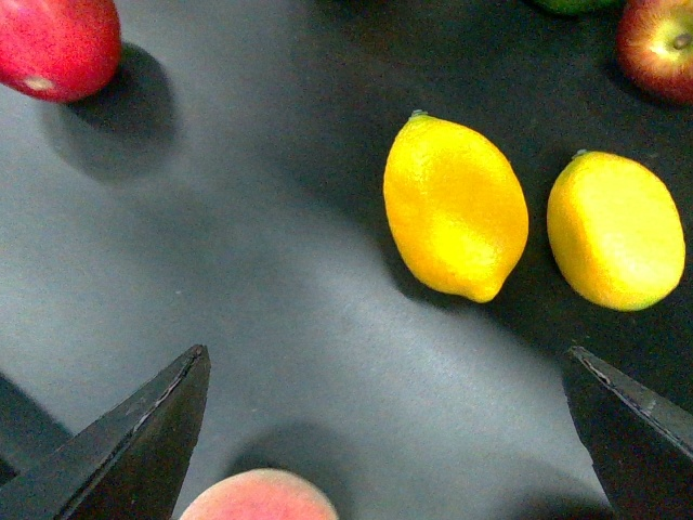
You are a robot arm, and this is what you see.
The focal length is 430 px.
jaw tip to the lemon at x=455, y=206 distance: 11.0 centimeters
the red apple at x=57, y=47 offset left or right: Left by 15.3 centimeters
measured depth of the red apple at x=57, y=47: 21.3 centimeters
